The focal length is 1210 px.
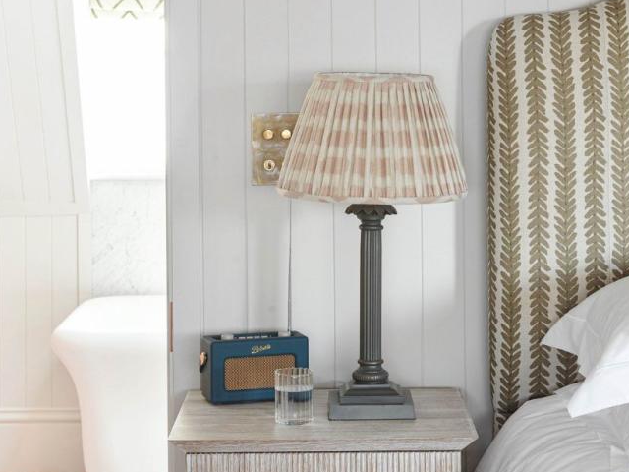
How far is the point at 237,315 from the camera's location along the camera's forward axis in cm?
256

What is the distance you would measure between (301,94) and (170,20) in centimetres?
31

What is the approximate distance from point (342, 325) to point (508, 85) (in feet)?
1.99

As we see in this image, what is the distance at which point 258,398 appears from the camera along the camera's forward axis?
237 centimetres

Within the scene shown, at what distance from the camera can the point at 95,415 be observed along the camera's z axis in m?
3.48

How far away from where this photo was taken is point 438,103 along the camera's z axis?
2.23 meters

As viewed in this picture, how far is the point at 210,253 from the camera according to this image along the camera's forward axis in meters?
2.55

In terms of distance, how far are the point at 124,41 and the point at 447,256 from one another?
6.53ft

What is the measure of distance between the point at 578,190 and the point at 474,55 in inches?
14.0

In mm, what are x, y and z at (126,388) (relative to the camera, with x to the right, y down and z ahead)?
(-542, 440, 3459)

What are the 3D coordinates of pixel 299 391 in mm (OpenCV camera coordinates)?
(-28, 288, 2225)

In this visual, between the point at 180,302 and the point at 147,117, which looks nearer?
the point at 180,302

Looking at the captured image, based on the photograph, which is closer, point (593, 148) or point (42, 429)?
point (593, 148)

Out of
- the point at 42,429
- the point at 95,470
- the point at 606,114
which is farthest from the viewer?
the point at 42,429

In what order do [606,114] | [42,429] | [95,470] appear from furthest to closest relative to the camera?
[42,429], [95,470], [606,114]

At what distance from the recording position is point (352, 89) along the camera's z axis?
2180 millimetres

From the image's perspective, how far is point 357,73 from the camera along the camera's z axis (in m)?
2.41

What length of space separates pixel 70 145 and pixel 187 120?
159cm

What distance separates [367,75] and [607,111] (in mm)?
515

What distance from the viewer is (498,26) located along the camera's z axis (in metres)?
2.47

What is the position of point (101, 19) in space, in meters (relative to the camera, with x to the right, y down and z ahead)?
(-0.72, -0.73, 4.10)

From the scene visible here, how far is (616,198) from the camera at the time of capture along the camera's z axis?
7.97 feet
